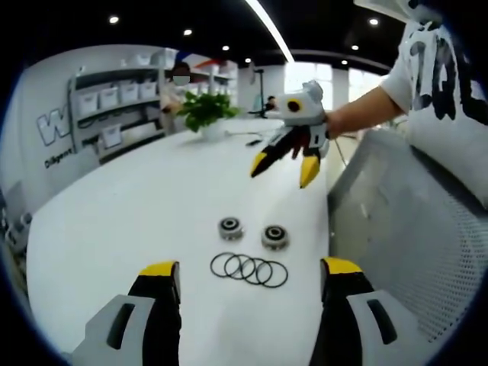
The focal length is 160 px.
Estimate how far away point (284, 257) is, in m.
0.219
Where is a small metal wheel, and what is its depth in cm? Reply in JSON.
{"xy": [231, 230], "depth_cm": 25.2}
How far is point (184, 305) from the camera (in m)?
0.151
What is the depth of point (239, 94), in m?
4.425
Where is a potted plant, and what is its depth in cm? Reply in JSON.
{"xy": [206, 110], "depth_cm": 78.5}
